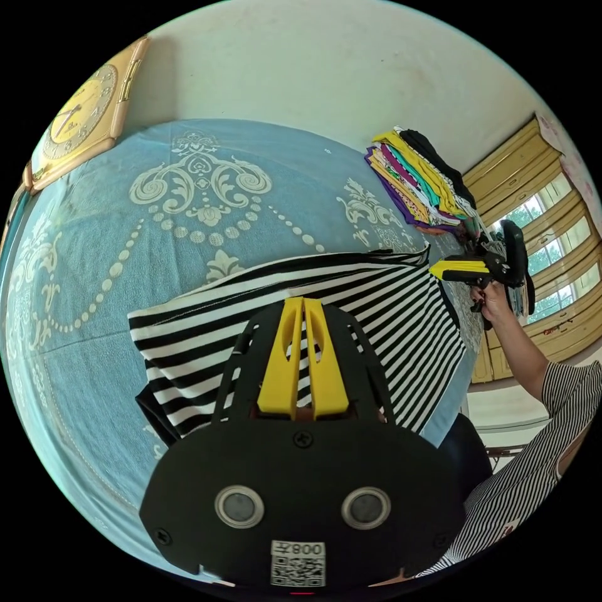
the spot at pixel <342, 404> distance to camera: 6.2 cm
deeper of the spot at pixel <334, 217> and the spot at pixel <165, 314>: The spot at pixel <334, 217>
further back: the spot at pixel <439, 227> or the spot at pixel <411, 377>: The spot at pixel <439, 227>
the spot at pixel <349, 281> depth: 29.9 cm
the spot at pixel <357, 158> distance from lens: 58.5 cm
